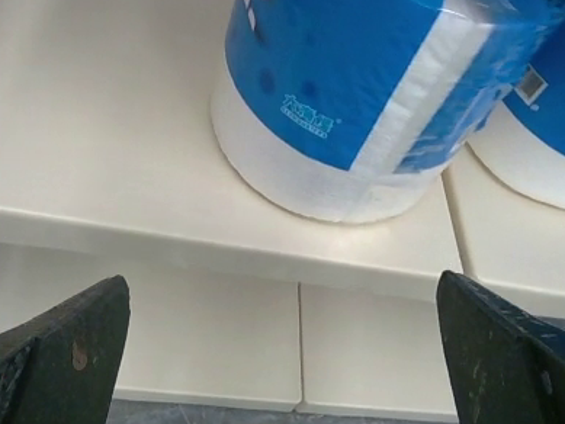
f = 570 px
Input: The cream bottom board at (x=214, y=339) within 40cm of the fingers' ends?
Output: Yes
